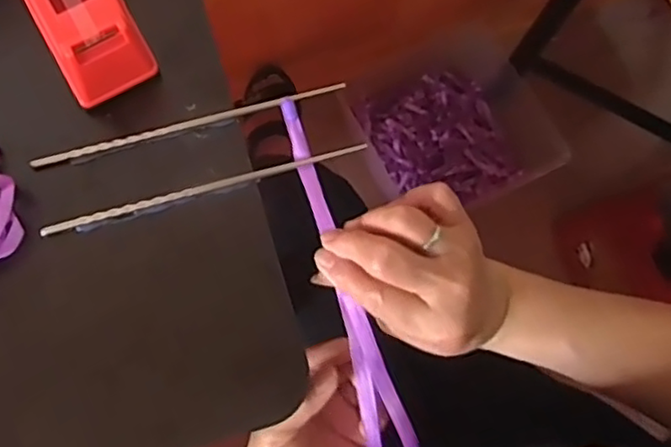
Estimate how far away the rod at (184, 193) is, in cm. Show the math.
Edge pixels: (39, 235), (365, 148)
Actual size ~ 23.1 cm
Size in the image = sqrt((365 - 39)**2 + (235 - 148)**2) = 337 px
Focal length ~ 640 px
Distance = focal length * actual size / size in the image = 640 * 23.1 / 337 = 43.9 cm
